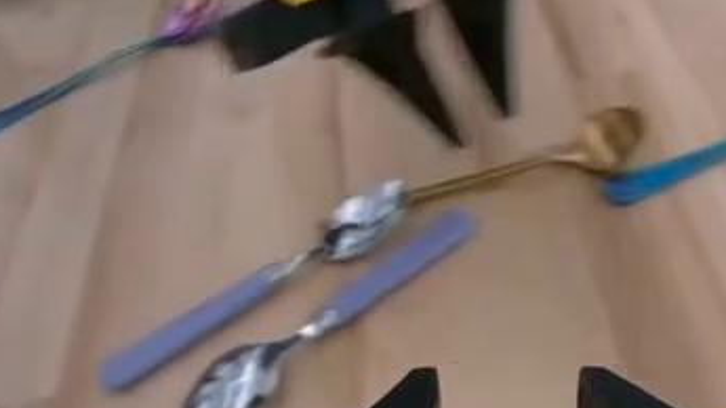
Operator: Taking the gold spoon at column 607, row 144 as the starting point, is the shiny silver spoon at column 240, row 379 up or down in the frame?
[1] down [2] up
Robot: 1
Operator: quick one: does the shiny silver spoon at column 240, row 379 move right or left to get to the gold spoon at column 607, row 144?
[1] left [2] right
Robot: 2
